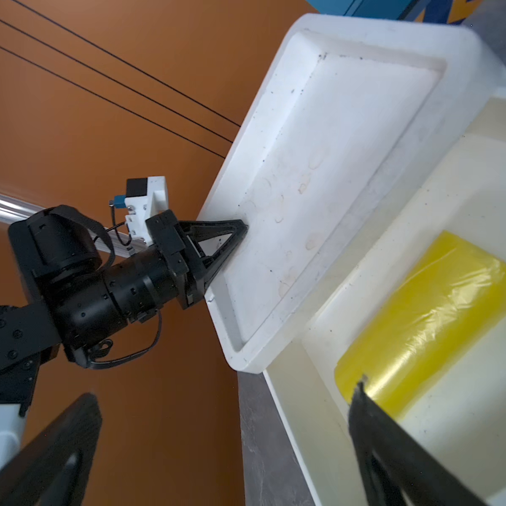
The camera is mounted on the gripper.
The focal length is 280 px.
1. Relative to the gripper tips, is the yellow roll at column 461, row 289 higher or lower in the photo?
higher
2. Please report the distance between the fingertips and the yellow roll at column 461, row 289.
162mm
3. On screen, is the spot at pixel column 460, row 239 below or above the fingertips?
above
